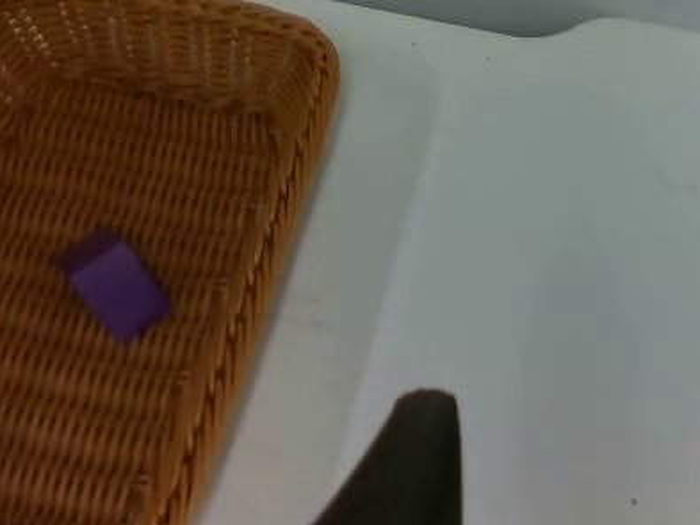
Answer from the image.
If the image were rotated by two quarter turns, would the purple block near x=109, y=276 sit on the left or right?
Right.
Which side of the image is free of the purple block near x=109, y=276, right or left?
Right.
